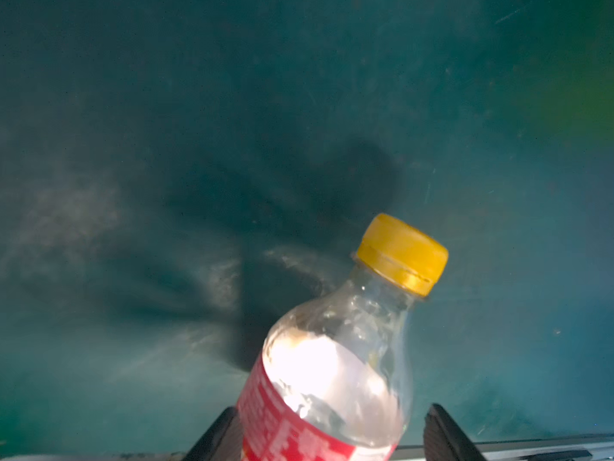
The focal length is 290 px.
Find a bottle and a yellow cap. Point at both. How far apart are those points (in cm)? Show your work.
Bottle: pixel (341, 435), depth ≈ 9.2 cm
Yellow cap: pixel (402, 254), depth ≈ 9.5 cm
Difference across the image ≈ 5.7 cm
Depth difference = 9.5 - 9.2 = 0.3 cm
Distance = √(difference across the image² + depth difference²) = √(5.7² + 0.3²) = 5.7 cm
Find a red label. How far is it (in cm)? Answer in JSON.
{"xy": [290, 453], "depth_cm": 9.2}
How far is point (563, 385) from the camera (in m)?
0.315
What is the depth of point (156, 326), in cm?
11.3
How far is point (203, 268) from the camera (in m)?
0.111
